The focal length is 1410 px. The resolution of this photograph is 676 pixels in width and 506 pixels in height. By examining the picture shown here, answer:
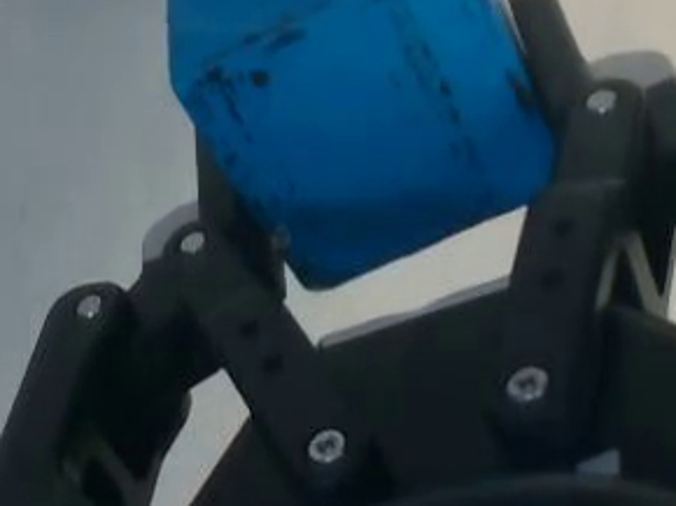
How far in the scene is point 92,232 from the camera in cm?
40.4

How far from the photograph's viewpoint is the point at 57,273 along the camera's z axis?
0.41m

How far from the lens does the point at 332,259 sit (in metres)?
0.21

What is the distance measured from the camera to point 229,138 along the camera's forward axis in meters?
0.20

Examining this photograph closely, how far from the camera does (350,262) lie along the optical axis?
207mm

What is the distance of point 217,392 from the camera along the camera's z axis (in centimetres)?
44.7

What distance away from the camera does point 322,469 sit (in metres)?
0.14

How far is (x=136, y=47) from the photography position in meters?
0.37
